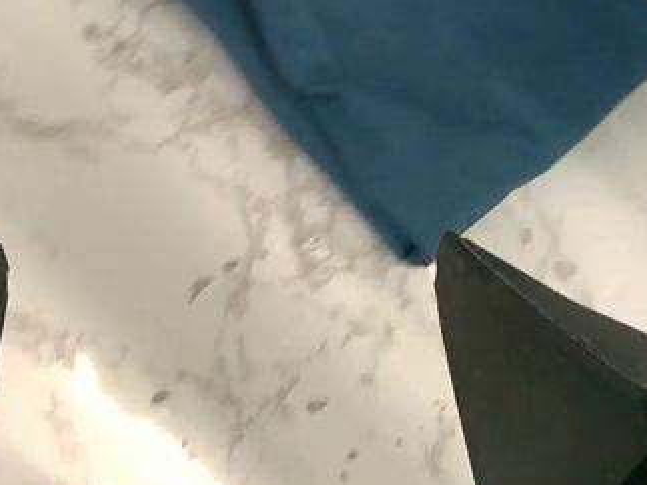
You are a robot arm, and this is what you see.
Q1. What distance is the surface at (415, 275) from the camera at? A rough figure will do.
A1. about 46 centimeters

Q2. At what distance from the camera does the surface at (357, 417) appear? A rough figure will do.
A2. about 45 centimeters

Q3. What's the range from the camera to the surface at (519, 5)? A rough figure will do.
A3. about 46 centimeters

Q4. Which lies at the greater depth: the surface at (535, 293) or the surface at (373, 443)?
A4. the surface at (373, 443)

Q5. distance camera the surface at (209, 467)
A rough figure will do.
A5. about 43 centimeters

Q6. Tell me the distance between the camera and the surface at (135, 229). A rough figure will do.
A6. about 42 centimeters

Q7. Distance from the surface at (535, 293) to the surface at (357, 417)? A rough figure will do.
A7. about 35 centimeters

